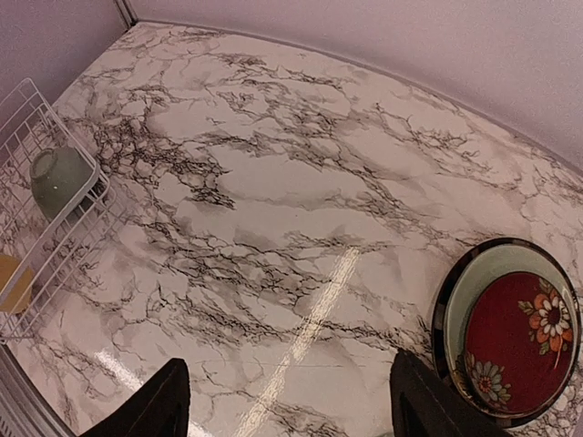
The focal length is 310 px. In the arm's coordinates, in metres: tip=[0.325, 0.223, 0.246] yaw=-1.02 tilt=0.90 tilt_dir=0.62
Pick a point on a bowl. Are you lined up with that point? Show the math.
Bowl: pixel (62, 178)
Spot straight below the gripper: (304, 362)
Offset right in the image ~ -0.327 m
Offset up in the image ~ 0.213 m
Image right, in the arm's axes = (cos(yaw), sin(yaw)) = (cos(-1.02), sin(-1.02)) = (0.523, -0.852)
Image up, in the arm's axes = (-sin(yaw), cos(yaw)) = (0.852, 0.523)
Move = offset right * image right + offset up * image up = -0.327 * (0.523, -0.852) + 0.213 * (0.852, 0.523) = (0.010, 0.390) m
Goal = tip + move = (0.325, 0.223) + (0.010, 0.390) = (0.335, 0.613) m
Distance to move = sqrt(0.010**2 + 0.390**2) = 0.390 m
Lined up (within 0.02 m)? 0.390 >= 0.02, so no
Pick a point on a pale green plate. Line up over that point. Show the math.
Pale green plate: pixel (474, 291)
Spot straight below the gripper: (304, 362)
Offset right in the image ~ 0.186 m
Offset up in the image ~ 0.056 m
Image right, in the arm's axes = (cos(yaw), sin(yaw)) = (cos(-1.02), sin(-1.02)) = (0.523, -0.852)
Image up, in the arm's axes = (-sin(yaw), cos(yaw)) = (0.852, 0.523)
Move = offset right * image right + offset up * image up = 0.186 * (0.523, -0.852) + 0.056 * (0.852, 0.523) = (0.145, -0.129) m
Goal = tip + move = (0.325, 0.223) + (0.145, -0.129) = (0.470, 0.094) m
Distance to move = sqrt(0.145**2 + (-0.129)**2) = 0.194 m
Lined up before moving (within 0.02 m)? 0.194 >= 0.02, so no
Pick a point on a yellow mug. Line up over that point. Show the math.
Yellow mug: pixel (14, 282)
Spot straight below the gripper: (304, 362)
Offset right in the image ~ -0.314 m
Offset up in the image ~ 0.052 m
Image right, in the arm's axes = (cos(yaw), sin(yaw)) = (cos(-1.02), sin(-1.02)) = (0.523, -0.852)
Image up, in the arm's axes = (-sin(yaw), cos(yaw)) = (0.852, 0.523)
Move = offset right * image right + offset up * image up = -0.314 * (0.523, -0.852) + 0.052 * (0.852, 0.523) = (-0.120, 0.295) m
Goal = tip + move = (0.325, 0.223) + (-0.120, 0.295) = (0.205, 0.518) m
Distance to move = sqrt((-0.120)**2 + 0.295**2) = 0.318 m
Lined up before moving (within 0.02 m)? 0.318 >= 0.02, so no
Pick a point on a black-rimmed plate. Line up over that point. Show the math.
Black-rimmed plate: pixel (444, 305)
Spot straight below the gripper: (304, 362)
Offset right in the image ~ 0.148 m
Offset up in the image ~ 0.046 m
Image right, in the arm's axes = (cos(yaw), sin(yaw)) = (cos(-1.02), sin(-1.02)) = (0.523, -0.852)
Image up, in the arm's axes = (-sin(yaw), cos(yaw)) = (0.852, 0.523)
Move = offset right * image right + offset up * image up = 0.148 * (0.523, -0.852) + 0.046 * (0.852, 0.523) = (0.117, -0.102) m
Goal = tip + move = (0.325, 0.223) + (0.117, -0.102) = (0.442, 0.121) m
Distance to move = sqrt(0.117**2 + (-0.102)**2) = 0.155 m
Lined up before moving (within 0.02 m)? 0.155 >= 0.02, so no
